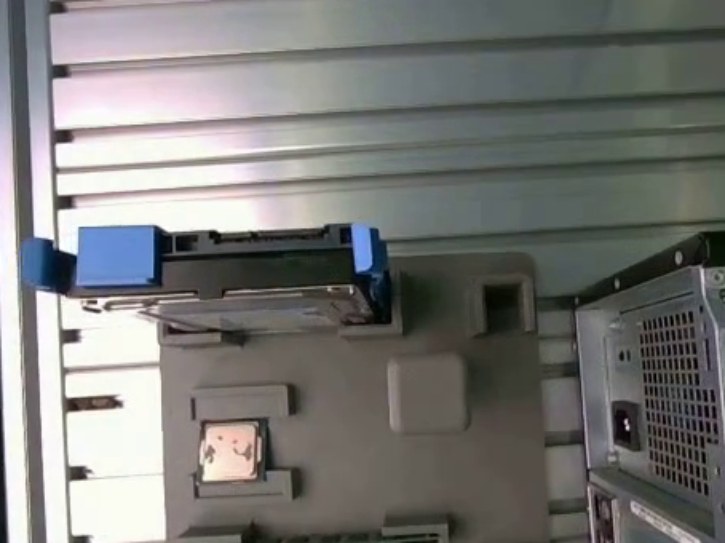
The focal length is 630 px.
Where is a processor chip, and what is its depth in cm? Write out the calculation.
Position in the image: (229, 444)
Edges: (200, 451), (261, 451)
Size in pixels = 261 - 200 = 61 px
Actual size: about 3.4 cm
Depth = focal length * actual size / size in pixels = 630 * 3.4 / 61 = 35.1 cm
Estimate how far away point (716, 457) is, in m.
0.206
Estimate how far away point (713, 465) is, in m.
0.207
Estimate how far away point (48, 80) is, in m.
0.372
